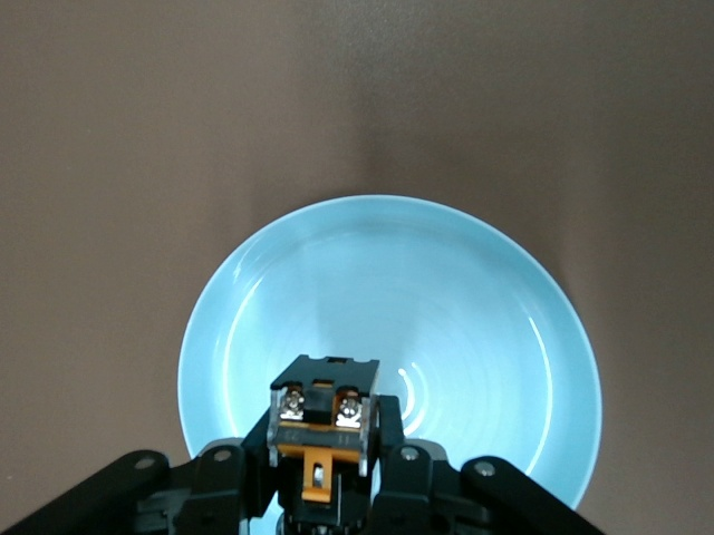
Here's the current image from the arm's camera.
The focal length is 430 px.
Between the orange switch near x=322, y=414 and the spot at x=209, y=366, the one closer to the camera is the orange switch near x=322, y=414.
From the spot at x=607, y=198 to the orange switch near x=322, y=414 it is 15.0 cm.
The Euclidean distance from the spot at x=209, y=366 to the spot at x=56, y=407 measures 10.6 cm.
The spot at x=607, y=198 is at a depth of 18.3 cm.
